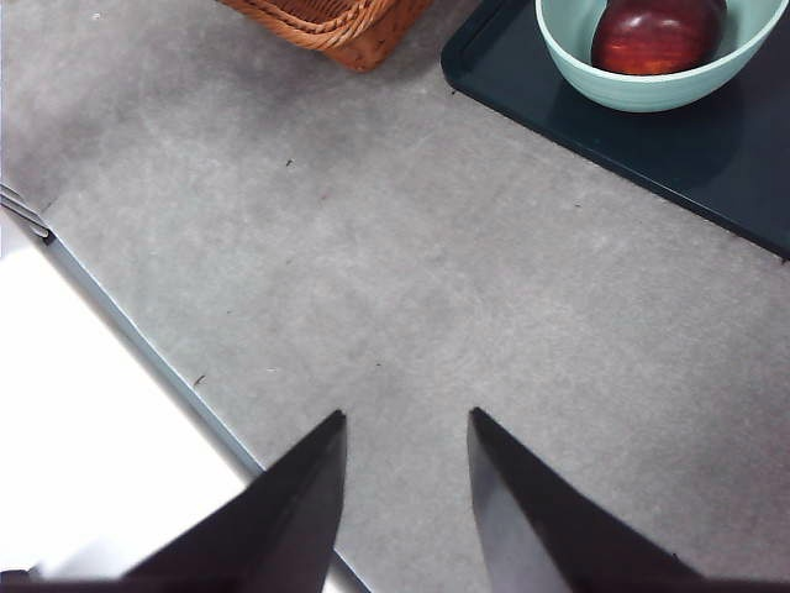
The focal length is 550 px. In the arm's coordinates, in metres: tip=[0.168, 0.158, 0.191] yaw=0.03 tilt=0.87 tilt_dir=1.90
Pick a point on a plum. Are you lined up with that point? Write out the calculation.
Plum: at (658, 35)
Spot straight below the gripper: (519, 501)
Gap right in the picture ≈ 0.094 m
Gap up in the picture ≈ 0.211 m
Picture right, in the arm's axes = (cos(yaw), sin(yaw)) = (cos(0.03), sin(0.03)) = (1.000, 0.030)
Picture up, in the arm's axes = (-sin(yaw), cos(yaw)) = (-0.030, 1.000)
Move = gap right * picture right + gap up * picture up = 0.094 * (1.000, 0.030) + 0.211 * (-0.030, 1.000) = (0.088, 0.214) m
Target = tip + move = (0.168, 0.158) + (0.088, 0.214) = (0.256, 0.372) m
Distance to move = sqrt(0.088^2 + 0.214^2) = 0.231 m
Lined up (within 0.02 m)? 0.231 >= 0.02, so no
